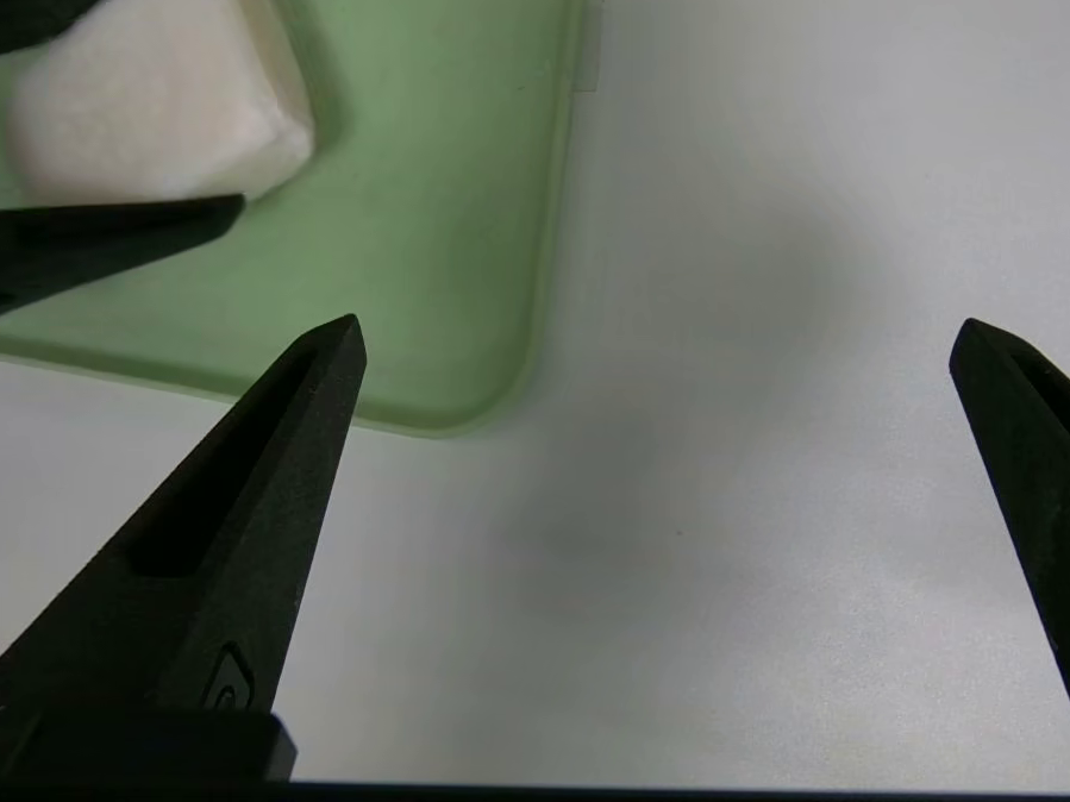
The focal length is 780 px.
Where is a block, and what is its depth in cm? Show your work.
Pixel: (167, 88)
Edges: (15, 79), (300, 71)
Size in the image = √((300 - 15)² + (79 - 71)²) = 285 px
Physical size ≈ 7.8 cm
Distance from the camera = focal length × physical size / size in the image = 780 × 7.8 / 285 = 21.3 cm
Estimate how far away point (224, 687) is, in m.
0.075
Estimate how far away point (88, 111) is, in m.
0.210
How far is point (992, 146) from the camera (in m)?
0.206
